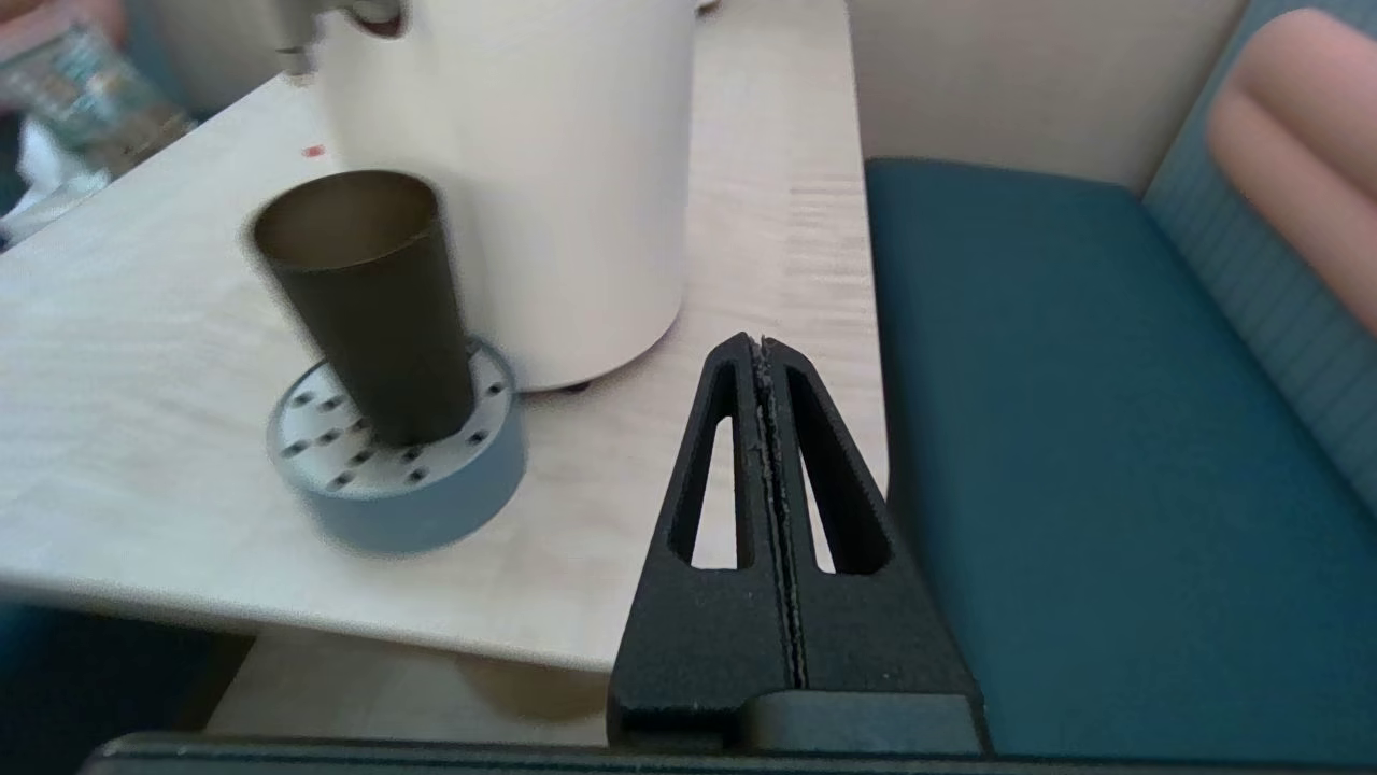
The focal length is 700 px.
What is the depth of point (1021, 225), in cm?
116.5
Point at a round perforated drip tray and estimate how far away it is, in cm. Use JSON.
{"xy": [399, 498], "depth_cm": 32.8}
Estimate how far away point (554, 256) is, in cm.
36.7
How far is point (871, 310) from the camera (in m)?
0.524
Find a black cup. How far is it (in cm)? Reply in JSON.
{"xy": [384, 272], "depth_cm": 27.1}
